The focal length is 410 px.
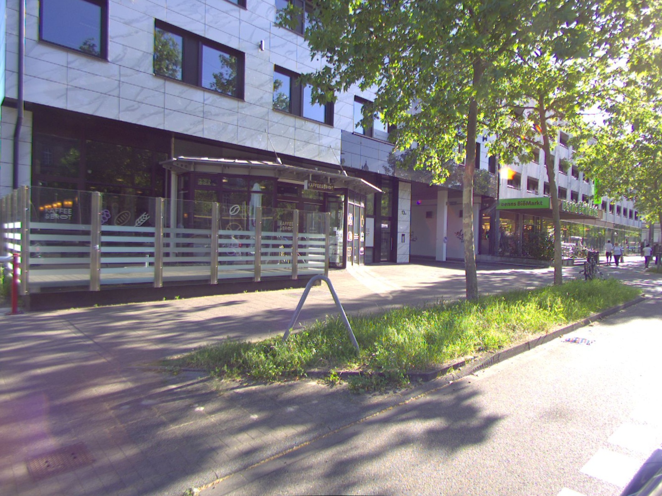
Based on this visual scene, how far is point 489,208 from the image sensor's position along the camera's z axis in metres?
28.5

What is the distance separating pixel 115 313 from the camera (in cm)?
726

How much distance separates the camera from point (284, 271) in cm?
1089

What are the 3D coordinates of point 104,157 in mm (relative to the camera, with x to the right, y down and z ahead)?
(-7214, -2792, 13236)

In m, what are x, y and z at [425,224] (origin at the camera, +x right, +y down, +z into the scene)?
(7.07, -1.68, 30.64)

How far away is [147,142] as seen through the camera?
43.1 ft

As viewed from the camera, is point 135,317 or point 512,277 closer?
point 135,317

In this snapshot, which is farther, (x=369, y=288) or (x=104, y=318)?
(x=369, y=288)

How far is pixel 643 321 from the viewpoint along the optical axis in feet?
26.0

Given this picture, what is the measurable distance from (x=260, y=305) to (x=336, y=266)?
8.06 m

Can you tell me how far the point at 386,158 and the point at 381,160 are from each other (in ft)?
1.18

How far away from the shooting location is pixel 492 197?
27248 millimetres

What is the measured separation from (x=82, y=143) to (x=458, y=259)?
1949 cm

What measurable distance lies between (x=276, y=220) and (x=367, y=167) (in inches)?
188

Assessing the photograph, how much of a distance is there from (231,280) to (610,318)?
8.26m

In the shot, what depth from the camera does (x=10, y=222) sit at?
10.6m

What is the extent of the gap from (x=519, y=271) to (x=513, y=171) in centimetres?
2166

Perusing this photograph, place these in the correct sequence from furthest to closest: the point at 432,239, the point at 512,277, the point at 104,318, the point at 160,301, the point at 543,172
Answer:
the point at 543,172 → the point at 432,239 → the point at 512,277 → the point at 160,301 → the point at 104,318

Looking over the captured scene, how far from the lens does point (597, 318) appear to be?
8.19 metres

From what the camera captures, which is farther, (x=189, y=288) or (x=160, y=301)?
(x=189, y=288)

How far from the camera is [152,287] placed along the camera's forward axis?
8.73 metres

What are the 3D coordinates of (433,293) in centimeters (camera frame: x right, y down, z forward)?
(270, 114, 1073)

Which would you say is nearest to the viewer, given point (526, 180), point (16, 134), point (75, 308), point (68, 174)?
point (75, 308)
